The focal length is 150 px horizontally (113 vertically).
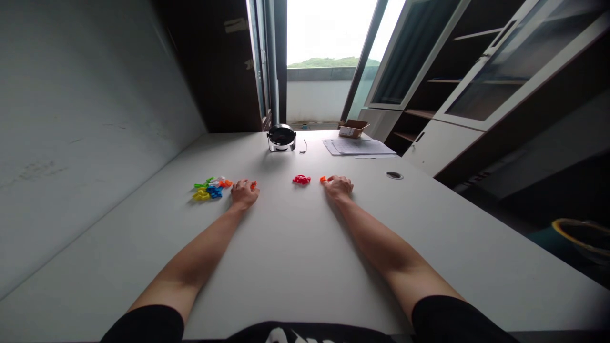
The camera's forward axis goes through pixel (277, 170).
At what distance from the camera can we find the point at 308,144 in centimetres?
91.1

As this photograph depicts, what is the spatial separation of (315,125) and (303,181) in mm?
2867

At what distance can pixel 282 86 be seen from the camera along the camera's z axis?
174.8 centimetres

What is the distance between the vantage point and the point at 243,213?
440 mm

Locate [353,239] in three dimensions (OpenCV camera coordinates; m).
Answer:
(0.190, 0.230, 0.374)

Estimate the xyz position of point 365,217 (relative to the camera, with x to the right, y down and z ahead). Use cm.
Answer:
(22.6, 16.3, 38.6)

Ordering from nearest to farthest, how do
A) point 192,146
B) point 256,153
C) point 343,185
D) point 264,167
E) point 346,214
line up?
point 346,214 → point 343,185 → point 264,167 → point 256,153 → point 192,146

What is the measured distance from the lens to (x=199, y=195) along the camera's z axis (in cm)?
53.9

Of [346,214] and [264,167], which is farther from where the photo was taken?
[264,167]

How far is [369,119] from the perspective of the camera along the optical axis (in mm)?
1836

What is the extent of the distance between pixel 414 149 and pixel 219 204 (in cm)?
202.2

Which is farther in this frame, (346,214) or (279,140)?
(279,140)

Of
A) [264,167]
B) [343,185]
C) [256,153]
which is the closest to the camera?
[343,185]

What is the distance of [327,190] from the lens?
0.51 metres

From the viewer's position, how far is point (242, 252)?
0.38 m

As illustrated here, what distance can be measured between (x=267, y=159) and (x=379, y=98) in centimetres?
186.9

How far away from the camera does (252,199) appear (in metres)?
0.47

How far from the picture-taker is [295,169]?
0.69m

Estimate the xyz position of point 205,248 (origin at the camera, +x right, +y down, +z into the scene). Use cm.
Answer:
(-16.3, 22.8, 33.0)

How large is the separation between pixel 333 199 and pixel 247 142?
725 mm

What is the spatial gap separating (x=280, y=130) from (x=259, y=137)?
30.8 cm

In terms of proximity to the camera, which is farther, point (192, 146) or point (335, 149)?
point (192, 146)

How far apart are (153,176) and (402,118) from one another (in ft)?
13.44
